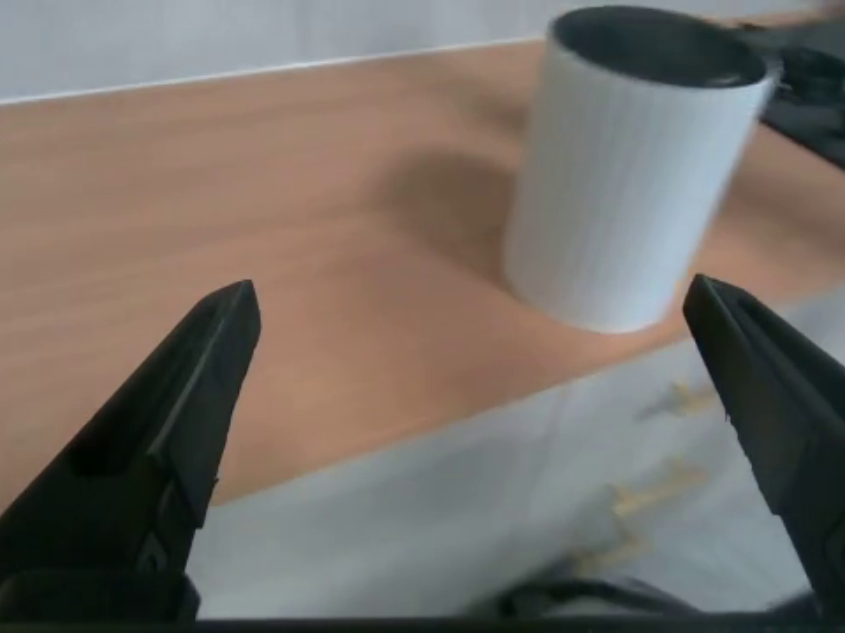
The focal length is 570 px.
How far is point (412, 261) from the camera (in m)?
0.480
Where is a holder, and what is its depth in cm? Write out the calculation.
Position in the image: (629, 194)
Opposite edges: (532, 120), (716, 209)
Size in pixels = sqrt((716 - 532)^2 + (209 - 120)^2) = 204 px
Actual size: about 13.6 cm
Distance = focal length * actual size / size in pixels = 570 * 13.6 / 204 = 38.0 cm
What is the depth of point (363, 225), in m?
0.506
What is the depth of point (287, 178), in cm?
54.8
